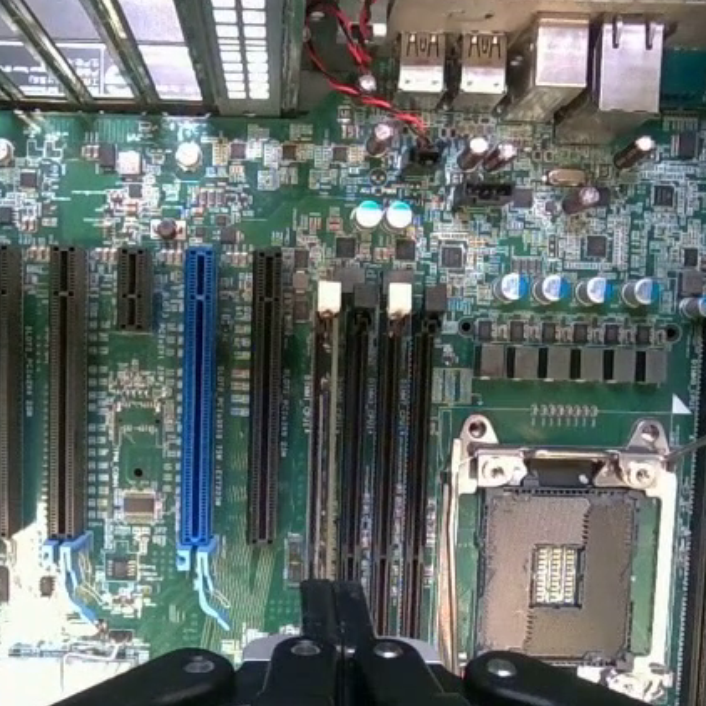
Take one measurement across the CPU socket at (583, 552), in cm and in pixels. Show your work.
Real size ≈ 6.4 cm
Endpoints: (478, 550), (673, 554)
Apparent size = √((673 - 478)² + (554 - 550)²) = 195 px
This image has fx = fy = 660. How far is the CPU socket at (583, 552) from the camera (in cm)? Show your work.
Distance = focal length × real size / apparent size = 660 × 6.4 / 195 = 21.7 cm
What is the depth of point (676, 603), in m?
0.214
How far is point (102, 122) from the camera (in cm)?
20.3
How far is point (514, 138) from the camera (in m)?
0.204
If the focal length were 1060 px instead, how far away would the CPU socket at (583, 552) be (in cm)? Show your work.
Distance = focal length × real size / apparent size = 1060 × 6.4 / 195 = 34.8 cm
